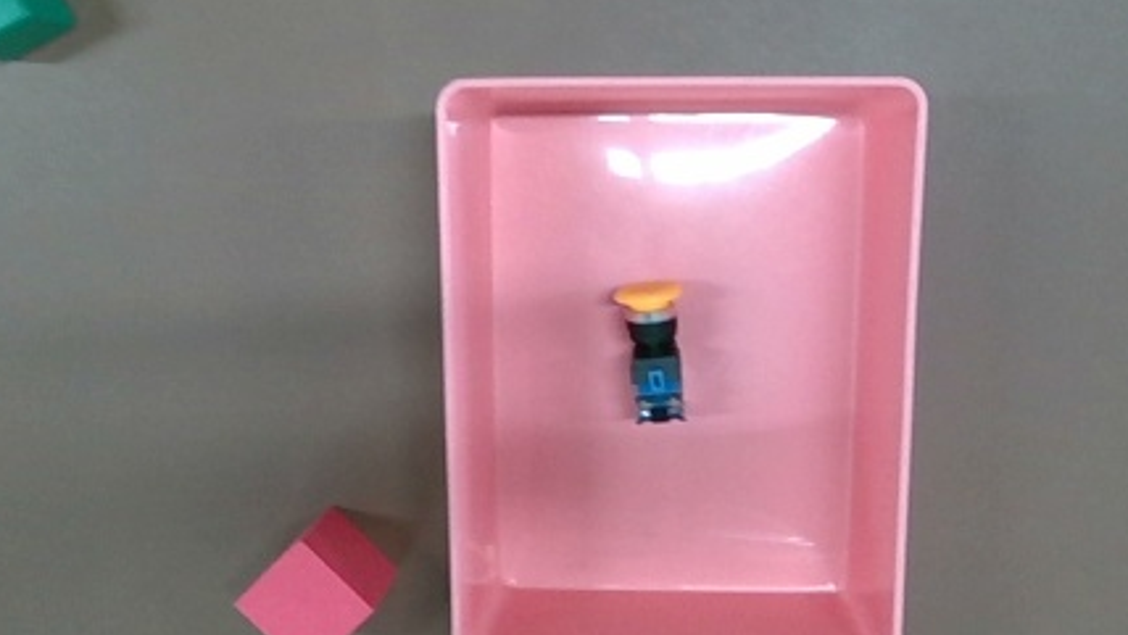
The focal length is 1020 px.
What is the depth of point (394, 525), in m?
0.65
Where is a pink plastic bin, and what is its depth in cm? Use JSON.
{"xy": [718, 549], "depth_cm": 63.7}
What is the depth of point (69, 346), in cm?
63.8
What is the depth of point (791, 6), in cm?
57.9
